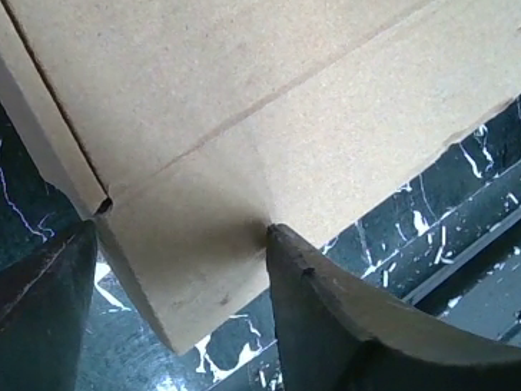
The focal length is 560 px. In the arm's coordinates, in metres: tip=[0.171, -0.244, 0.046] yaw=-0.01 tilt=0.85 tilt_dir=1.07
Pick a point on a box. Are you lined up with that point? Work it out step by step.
Box: at (235, 23)
Spot straight below the gripper: (178, 238)
Gap right in the image: about 0.007 m
Gap up in the image: about 0.055 m
Image right, in the arm's axes = (cos(yaw), sin(yaw)) = (cos(-0.01), sin(-0.01)) = (1.000, -0.010)
Image up, in the arm's axes = (-sin(yaw), cos(yaw)) = (0.010, 1.000)
Move = gap right * image right + gap up * image up = 0.007 * (1.000, -0.010) + 0.055 * (0.010, 1.000) = (0.008, 0.055) m
Target = tip + move = (0.171, -0.244) + (0.008, 0.055) = (0.179, -0.189) m
Distance to move = sqrt(0.008^2 + 0.055^2) = 0.056 m
Lined up (within 0.02 m)? 0.056 >= 0.02, so no
